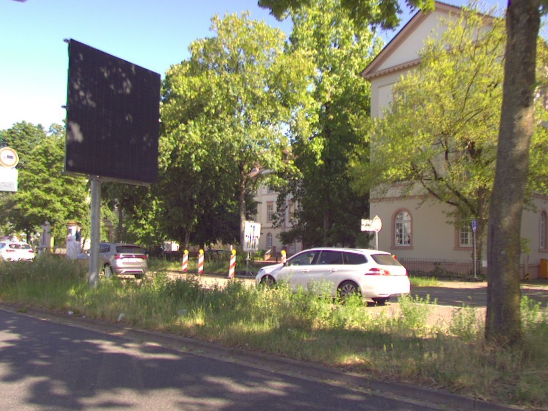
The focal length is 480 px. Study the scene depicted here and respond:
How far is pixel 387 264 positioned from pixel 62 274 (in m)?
8.16

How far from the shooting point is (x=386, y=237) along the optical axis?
30.2 meters

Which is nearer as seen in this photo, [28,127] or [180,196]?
[180,196]

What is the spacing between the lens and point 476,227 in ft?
75.1

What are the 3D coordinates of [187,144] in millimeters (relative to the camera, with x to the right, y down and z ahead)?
(-5170, -3495, 28641)

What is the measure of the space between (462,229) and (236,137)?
40.6ft

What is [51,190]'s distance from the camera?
47.6 m

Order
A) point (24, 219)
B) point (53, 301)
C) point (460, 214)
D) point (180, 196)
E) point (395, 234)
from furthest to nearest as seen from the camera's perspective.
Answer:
point (24, 219), point (180, 196), point (395, 234), point (460, 214), point (53, 301)

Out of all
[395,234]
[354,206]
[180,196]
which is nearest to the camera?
[395,234]

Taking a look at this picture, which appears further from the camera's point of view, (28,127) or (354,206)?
(28,127)

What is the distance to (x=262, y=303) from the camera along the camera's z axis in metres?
8.47

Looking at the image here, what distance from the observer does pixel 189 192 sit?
31.7 metres

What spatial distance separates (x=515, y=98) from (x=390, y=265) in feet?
23.3

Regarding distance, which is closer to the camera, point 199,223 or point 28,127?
point 199,223

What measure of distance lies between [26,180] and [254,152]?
109 ft

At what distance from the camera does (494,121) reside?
2108 centimetres

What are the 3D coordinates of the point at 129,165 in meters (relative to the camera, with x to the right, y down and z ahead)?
(-3.37, -0.90, 11.16)

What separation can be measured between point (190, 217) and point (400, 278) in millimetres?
23672

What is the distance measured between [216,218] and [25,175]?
21.5m

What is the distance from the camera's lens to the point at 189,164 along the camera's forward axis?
3137 centimetres

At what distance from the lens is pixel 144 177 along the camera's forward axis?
37.6 ft

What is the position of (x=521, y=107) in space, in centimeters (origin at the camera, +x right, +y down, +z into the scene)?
(252, -96, 504)

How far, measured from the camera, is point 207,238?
4157 centimetres
